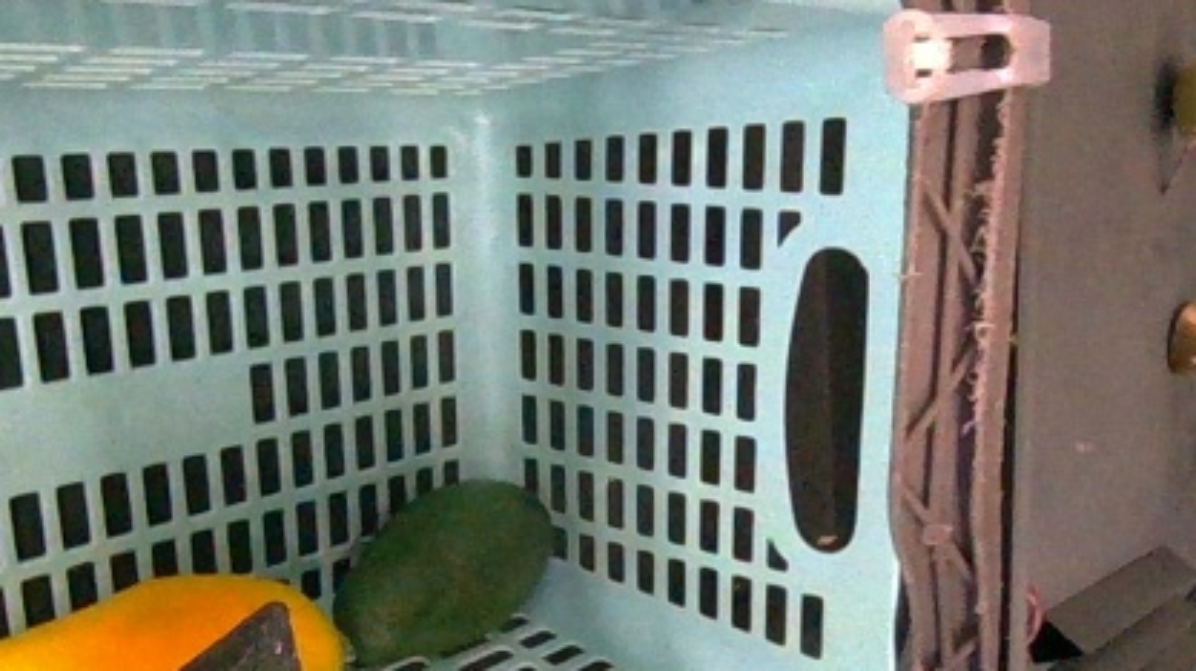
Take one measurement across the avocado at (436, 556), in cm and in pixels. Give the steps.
Actual size ≈ 5.9 cm
Endpoints: (409, 502), (479, 641)
Size in pixels = sqrt((479 - 409)^2 + (641 - 502)^2) = 156 px
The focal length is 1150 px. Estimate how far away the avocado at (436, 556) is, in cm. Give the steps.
Depth = focal length * actual size / size in pixels = 1150 * 5.9 / 156 = 43.5 cm
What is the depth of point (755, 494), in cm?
41.8
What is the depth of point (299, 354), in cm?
41.2
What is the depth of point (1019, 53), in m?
0.149
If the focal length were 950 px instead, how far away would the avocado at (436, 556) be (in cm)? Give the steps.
Depth = focal length * actual size / size in pixels = 950 * 5.9 / 156 = 35.9 cm
